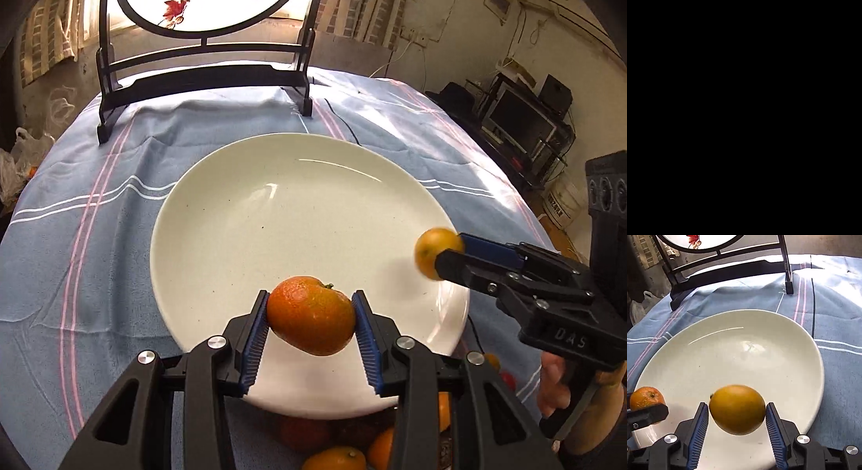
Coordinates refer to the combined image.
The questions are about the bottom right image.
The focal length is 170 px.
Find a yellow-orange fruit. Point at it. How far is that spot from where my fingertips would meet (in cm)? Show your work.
Where the fingertips would meet: pixel (738, 411), depth: about 12.9 cm
Yellow-orange fruit: pixel (737, 409), depth: about 11.0 cm
Ahead = object depth - fingertip depth = 11.0 - 12.9 = -1.9 cm
Right of the fingertips: about -0.1 cm
Down from the fingertips: about -0.6 cm
Distance = sqrt(ahead^2 + right^2 + down^2) = sqrt((-1.9)^2 + (-0.1)^2 + (-0.6)^2) = 2.0 cm
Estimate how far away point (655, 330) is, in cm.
40.9
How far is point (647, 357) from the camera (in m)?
0.336
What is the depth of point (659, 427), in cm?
19.7
